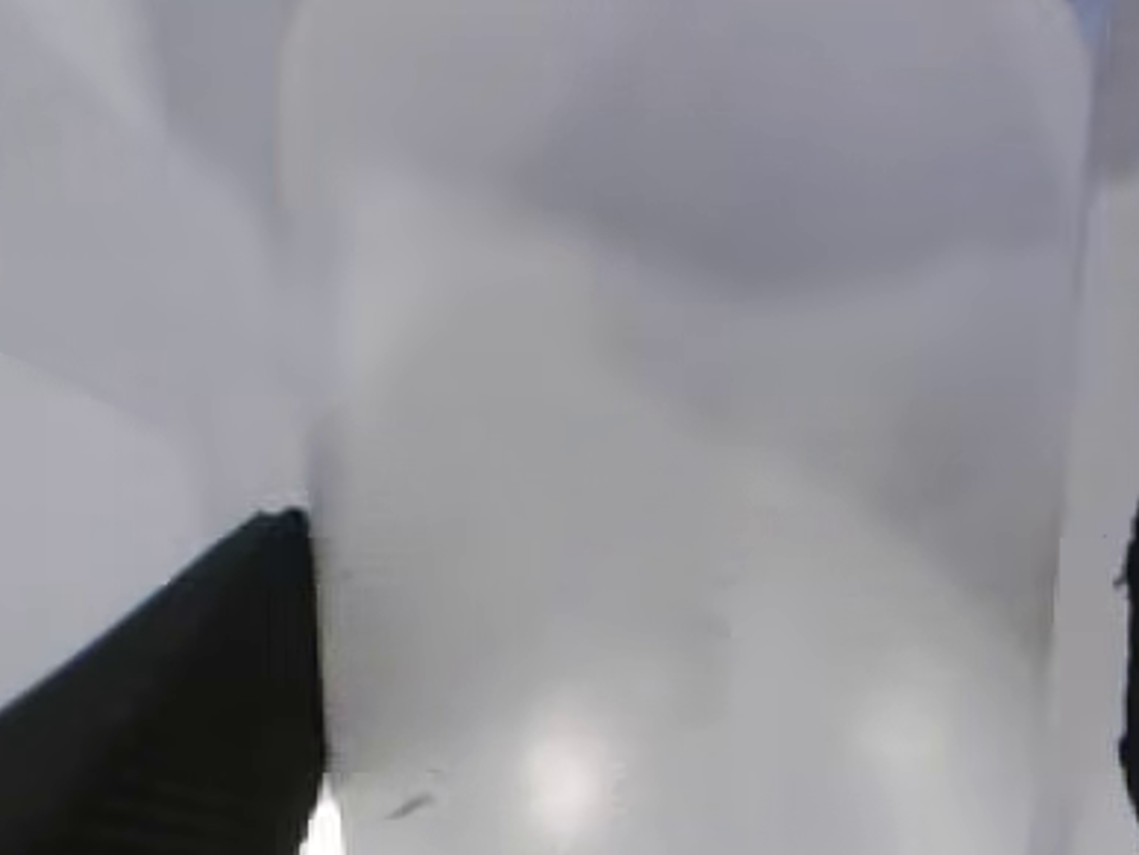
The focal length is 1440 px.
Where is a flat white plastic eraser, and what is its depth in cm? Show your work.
Pixel: (688, 498)
Endpoints: (318, 471), (1061, 471)
Span in pixels = 1061 − 318 = 743 px
Physical span ≈ 5.9 cm
Depth = focal length × physical span / span in pixels = 1440 × 5.9 / 743 = 11.4 cm
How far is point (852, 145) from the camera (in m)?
0.110
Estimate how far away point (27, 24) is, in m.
0.134
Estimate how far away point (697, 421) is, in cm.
11.4
